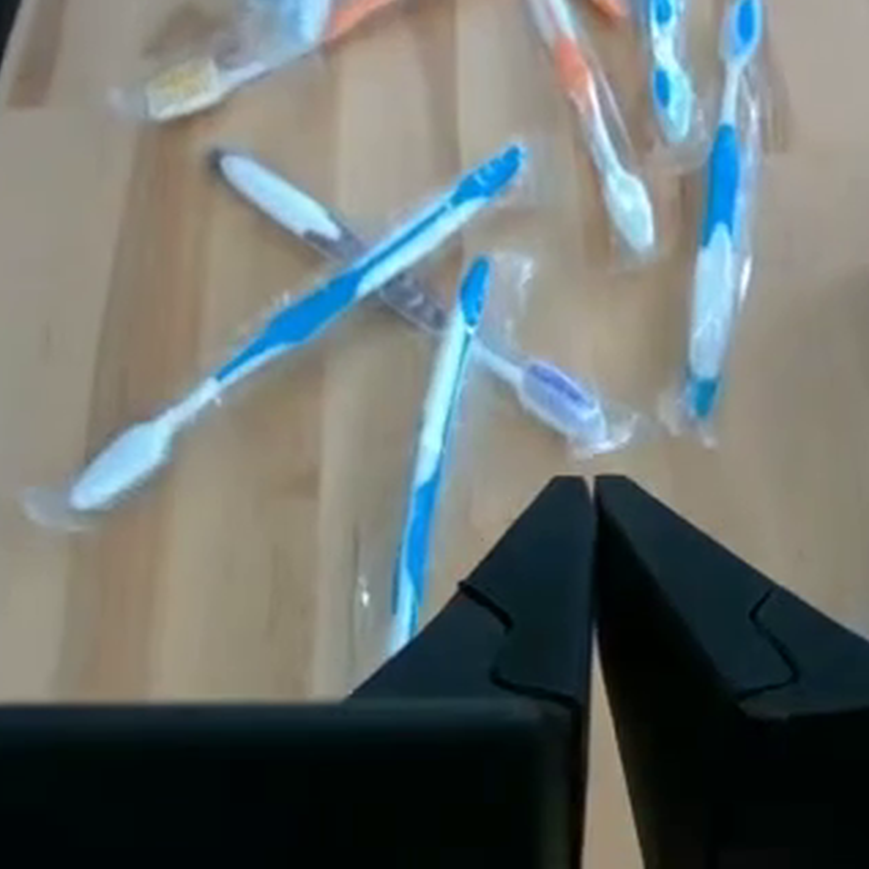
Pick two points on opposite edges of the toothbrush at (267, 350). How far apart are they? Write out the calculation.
Real span ≈ 18.9 cm
Edge pixels: (70, 507), (524, 147)
Apparent span = √((524 - 70)² + (507 - 147)²) = 579 px
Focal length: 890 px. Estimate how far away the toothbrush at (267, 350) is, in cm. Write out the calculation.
Depth = focal length · real span / apparent span = 890 · 18.9 / 579 = 29.1 cm
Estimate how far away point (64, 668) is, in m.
0.247
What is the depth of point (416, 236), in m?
0.301
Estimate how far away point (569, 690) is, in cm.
6.1
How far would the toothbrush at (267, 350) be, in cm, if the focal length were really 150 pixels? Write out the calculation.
Depth = focal length · real span / apparent span = 150 · 18.9 / 579 = 4.9 cm
